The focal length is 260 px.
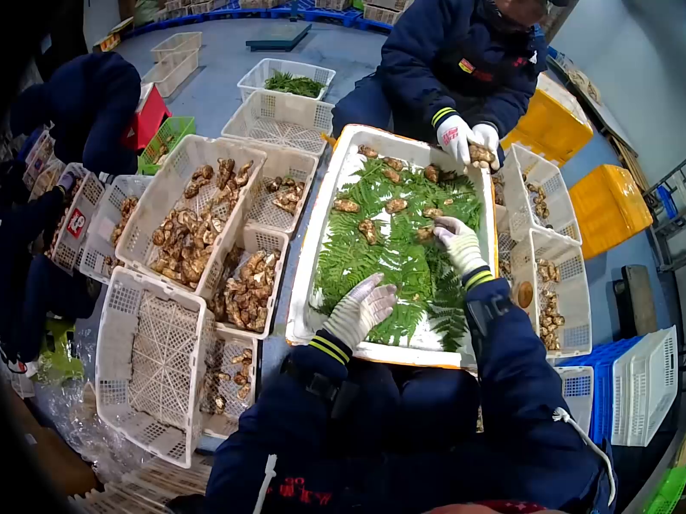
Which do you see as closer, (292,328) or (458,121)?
(292,328)

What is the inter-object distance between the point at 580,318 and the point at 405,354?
0.861 metres

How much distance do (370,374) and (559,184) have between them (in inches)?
51.49

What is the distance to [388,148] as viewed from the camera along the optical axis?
2.350 ft

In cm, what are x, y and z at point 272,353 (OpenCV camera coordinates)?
(-25.9, 34.3, 87.3)

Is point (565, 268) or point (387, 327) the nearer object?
point (387, 327)

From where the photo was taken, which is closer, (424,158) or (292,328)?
(292,328)

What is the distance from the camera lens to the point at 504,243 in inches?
43.93

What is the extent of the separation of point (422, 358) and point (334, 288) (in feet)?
0.784

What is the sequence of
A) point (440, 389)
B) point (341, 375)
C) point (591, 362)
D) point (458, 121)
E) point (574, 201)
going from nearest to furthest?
1. point (341, 375)
2. point (440, 389)
3. point (458, 121)
4. point (591, 362)
5. point (574, 201)

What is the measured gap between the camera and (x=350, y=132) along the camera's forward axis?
0.658 meters

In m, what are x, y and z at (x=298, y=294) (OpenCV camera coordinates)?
(-0.086, 0.071, 0.495)

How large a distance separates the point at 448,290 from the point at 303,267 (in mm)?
371

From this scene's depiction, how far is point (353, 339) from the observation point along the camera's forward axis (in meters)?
0.443

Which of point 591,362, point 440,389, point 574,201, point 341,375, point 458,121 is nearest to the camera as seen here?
point 341,375

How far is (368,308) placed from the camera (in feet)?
1.625

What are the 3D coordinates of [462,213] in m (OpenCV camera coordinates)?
(0.343, -0.127, 0.695)

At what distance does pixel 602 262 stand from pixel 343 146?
6.487 ft

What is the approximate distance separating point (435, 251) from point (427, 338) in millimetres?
229

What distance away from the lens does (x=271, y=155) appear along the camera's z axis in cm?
104.1

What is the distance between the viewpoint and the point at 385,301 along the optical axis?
0.483 meters

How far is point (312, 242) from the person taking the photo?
1.757 ft

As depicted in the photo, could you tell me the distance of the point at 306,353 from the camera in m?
0.401
